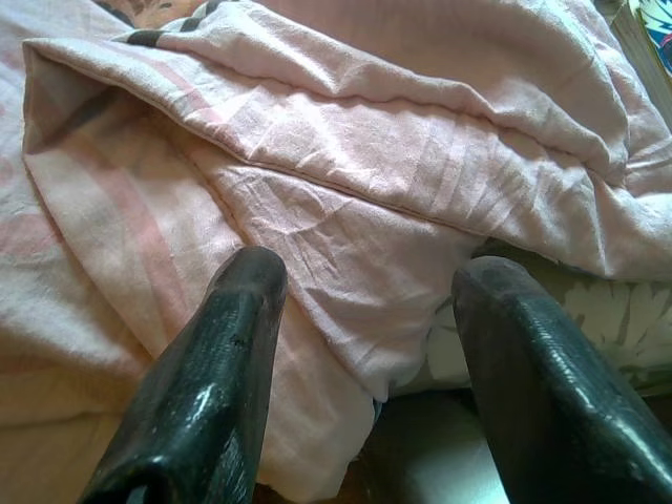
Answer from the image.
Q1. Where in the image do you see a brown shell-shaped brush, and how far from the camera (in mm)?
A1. brown shell-shaped brush not found

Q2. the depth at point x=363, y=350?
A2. 166 millimeters

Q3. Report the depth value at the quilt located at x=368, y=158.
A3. 170 millimeters

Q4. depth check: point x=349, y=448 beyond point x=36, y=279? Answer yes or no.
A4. yes

